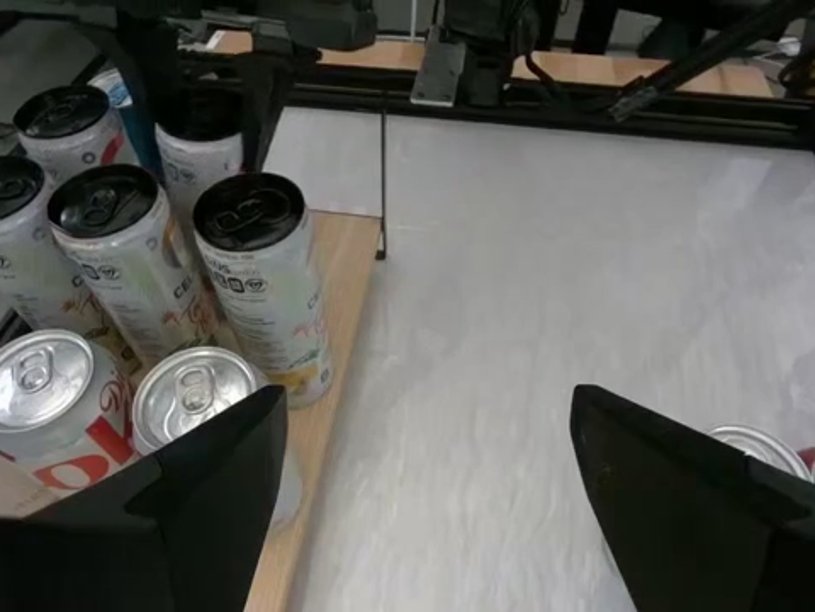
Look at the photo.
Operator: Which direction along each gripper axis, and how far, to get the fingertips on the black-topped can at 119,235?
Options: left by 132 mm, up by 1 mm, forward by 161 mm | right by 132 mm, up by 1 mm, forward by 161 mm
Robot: left by 132 mm, up by 1 mm, forward by 161 mm
